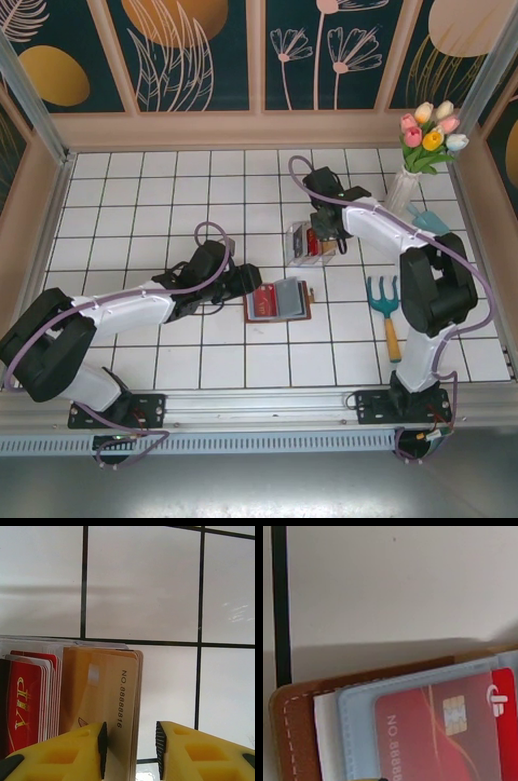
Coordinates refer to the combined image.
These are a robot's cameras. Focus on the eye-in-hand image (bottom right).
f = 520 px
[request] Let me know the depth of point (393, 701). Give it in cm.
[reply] Roughly 14.6 cm from the viewpoint.
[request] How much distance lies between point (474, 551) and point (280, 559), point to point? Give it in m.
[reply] Roughly 0.064 m.
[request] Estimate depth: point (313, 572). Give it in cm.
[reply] Looks like 15.0 cm.
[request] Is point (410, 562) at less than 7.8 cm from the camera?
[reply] no
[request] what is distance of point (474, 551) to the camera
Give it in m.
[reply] The camera is 0.174 m from point (474, 551).
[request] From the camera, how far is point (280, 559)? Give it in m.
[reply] 0.147 m, roughly.
